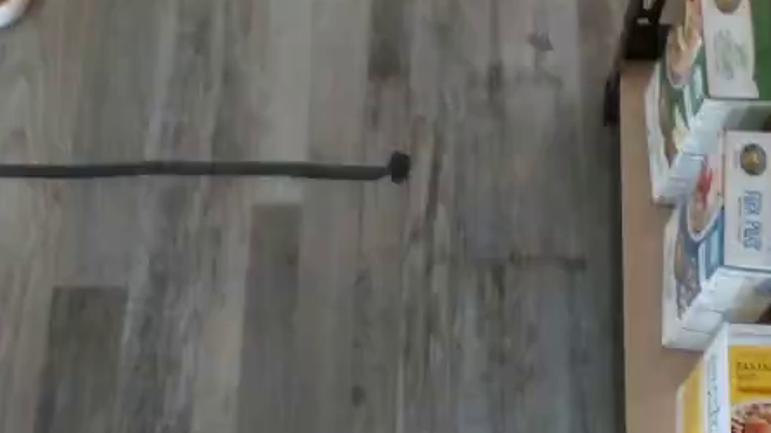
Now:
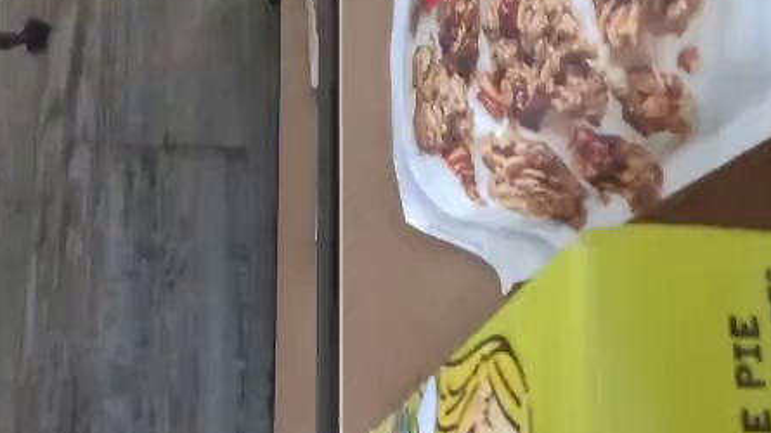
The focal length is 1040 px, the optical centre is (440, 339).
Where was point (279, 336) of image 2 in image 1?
out of view
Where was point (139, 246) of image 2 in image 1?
[492, 352]
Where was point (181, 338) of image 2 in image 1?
out of view
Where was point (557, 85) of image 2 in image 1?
out of view
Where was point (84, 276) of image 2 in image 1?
[444, 380]
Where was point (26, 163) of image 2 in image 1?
[393, 280]
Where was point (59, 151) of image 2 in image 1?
[421, 268]
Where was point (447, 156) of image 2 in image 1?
out of view
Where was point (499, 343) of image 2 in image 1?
out of view
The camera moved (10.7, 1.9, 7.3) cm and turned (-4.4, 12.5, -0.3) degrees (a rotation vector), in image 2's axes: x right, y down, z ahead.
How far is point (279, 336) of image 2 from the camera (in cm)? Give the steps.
In image 1: out of view, so can't triangulate
Estimated depth ≈ 95.2 cm
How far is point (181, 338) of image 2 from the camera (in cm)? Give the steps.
In image 1: out of view, so can't triangulate
Estimated depth ≈ 100.6 cm
